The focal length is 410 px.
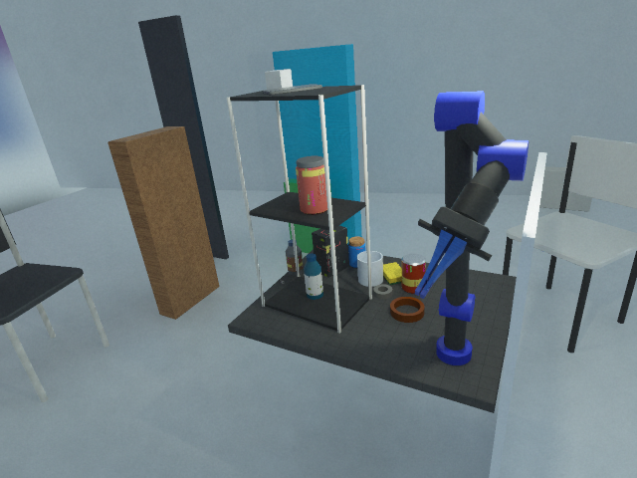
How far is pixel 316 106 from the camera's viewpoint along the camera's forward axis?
2.634 m

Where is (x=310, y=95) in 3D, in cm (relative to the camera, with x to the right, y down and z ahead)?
(-1.9, -32.1, 90.8)

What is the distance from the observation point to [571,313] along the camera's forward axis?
2081 mm

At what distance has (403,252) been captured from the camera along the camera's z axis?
9.308 feet

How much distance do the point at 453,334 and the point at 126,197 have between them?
1.757 m

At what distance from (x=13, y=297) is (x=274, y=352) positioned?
118.4cm

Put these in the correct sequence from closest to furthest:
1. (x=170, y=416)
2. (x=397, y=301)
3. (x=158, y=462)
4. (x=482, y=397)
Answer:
(x=482, y=397) → (x=397, y=301) → (x=158, y=462) → (x=170, y=416)

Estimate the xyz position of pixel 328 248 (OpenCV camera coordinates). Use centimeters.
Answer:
(3.6, 3.2, 138.9)

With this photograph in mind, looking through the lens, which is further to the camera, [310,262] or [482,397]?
[310,262]

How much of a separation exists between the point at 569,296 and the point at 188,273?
6.992 feet

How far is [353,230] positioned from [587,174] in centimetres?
142.6

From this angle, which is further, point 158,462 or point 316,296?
point 158,462

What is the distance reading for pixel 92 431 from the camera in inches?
65.43

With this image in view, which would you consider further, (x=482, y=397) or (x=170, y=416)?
(x=170, y=416)

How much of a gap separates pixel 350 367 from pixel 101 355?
1.625 m

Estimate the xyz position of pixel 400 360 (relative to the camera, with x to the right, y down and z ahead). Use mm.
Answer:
(207, 307, 1026)

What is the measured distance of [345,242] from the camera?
144.0 centimetres

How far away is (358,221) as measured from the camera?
2921 mm

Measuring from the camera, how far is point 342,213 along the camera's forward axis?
109.3 centimetres

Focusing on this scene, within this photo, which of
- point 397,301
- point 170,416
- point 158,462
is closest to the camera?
point 397,301

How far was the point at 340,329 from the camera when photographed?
3.753 feet

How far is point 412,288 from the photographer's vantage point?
128.0 cm

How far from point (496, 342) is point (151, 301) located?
6.933ft
